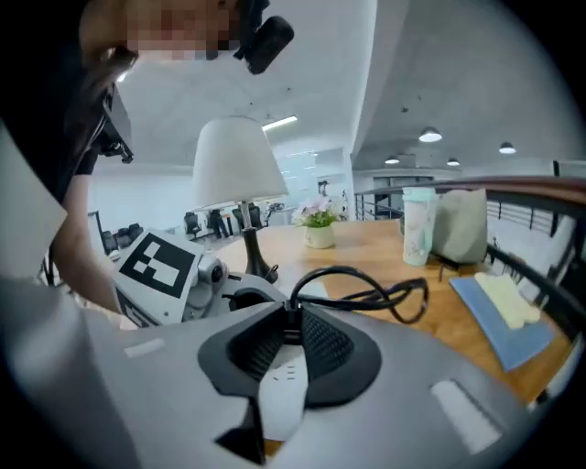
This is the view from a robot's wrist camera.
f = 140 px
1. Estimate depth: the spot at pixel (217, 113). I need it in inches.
Somewhere near 103.2 inches.
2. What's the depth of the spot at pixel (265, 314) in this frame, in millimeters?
Looks like 83 millimeters.
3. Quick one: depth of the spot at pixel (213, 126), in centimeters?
18.8 centimeters from the camera.
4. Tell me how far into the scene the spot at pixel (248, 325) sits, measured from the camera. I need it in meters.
The spot at pixel (248, 325) sits about 0.065 meters away.
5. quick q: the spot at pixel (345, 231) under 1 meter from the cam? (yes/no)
yes
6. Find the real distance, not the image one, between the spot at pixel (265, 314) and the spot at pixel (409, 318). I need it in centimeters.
About 22.9 centimeters.
